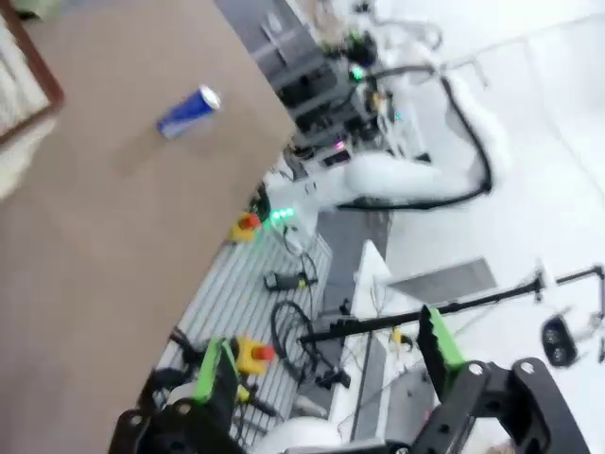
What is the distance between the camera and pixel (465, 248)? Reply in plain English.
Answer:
Approximately 323.8 cm.
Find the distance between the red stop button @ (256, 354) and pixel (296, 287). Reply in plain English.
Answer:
31.8 cm or so.
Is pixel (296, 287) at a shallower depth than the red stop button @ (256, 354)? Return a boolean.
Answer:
false
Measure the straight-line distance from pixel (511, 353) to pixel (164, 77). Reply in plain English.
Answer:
~260.1 cm
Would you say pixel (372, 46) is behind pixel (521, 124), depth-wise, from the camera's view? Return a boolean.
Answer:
false
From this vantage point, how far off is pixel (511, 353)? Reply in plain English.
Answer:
Somewhere near 211.5 cm.
